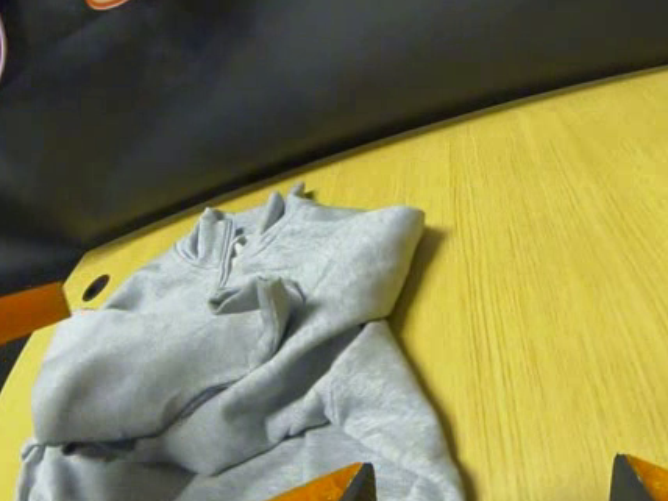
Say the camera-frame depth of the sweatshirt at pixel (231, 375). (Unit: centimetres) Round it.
31 centimetres.

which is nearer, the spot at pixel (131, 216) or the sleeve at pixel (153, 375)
The sleeve at pixel (153, 375).

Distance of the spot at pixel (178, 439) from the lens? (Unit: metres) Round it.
0.30 metres.

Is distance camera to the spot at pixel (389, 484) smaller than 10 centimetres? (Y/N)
N.

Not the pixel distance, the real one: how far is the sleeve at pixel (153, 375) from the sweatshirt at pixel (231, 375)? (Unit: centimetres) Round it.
9 centimetres.

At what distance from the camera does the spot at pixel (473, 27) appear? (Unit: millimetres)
488 millimetres.

